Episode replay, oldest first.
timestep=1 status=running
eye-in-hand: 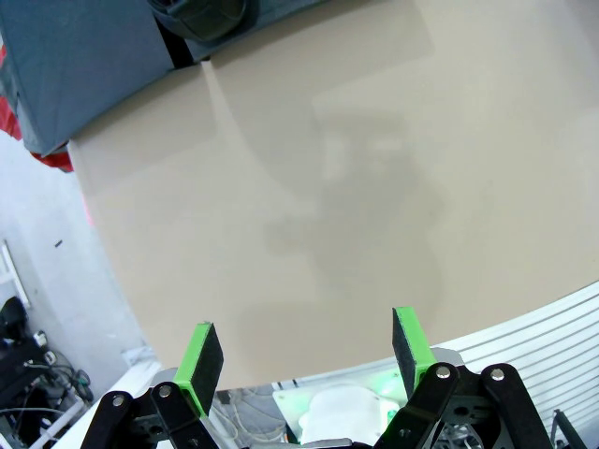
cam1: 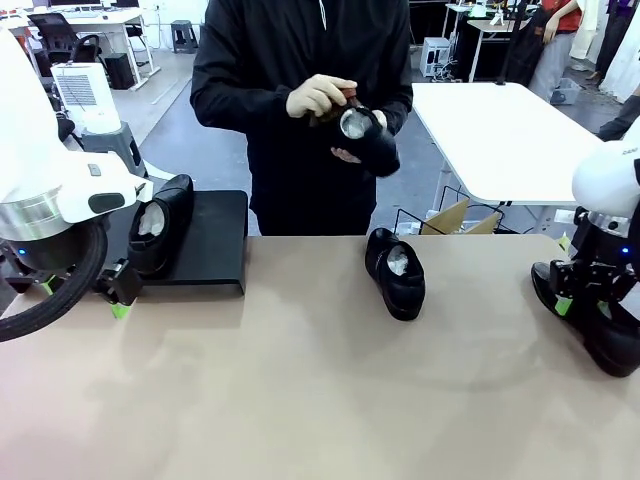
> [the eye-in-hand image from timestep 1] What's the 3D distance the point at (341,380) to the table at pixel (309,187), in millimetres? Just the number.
365
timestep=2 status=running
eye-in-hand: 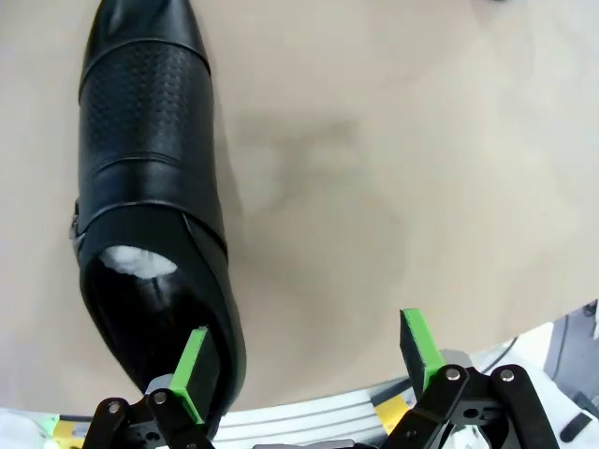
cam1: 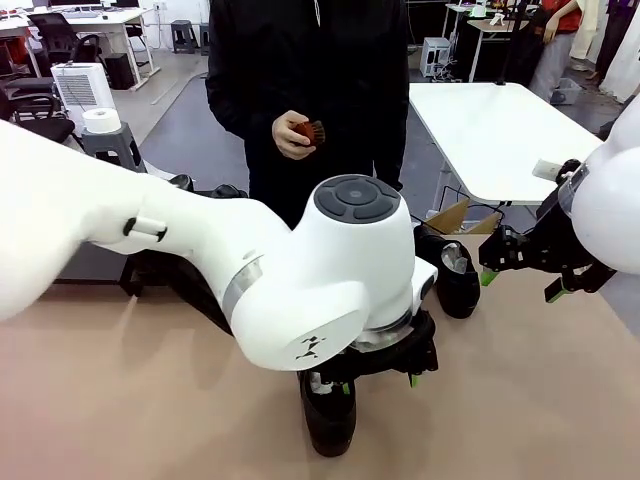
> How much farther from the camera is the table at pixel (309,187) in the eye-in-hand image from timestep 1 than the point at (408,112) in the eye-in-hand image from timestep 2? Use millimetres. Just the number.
124
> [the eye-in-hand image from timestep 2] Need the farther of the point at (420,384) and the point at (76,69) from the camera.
point at (76,69)
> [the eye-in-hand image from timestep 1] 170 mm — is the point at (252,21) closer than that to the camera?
no
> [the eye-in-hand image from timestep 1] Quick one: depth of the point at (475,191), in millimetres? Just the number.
314
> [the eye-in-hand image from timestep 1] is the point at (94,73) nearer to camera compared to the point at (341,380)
yes
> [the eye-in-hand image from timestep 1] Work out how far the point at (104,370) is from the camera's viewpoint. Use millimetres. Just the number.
1773
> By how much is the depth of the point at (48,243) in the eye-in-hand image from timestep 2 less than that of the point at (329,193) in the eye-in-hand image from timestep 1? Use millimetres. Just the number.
143
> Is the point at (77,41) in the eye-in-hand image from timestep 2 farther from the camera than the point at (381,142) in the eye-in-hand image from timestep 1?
no
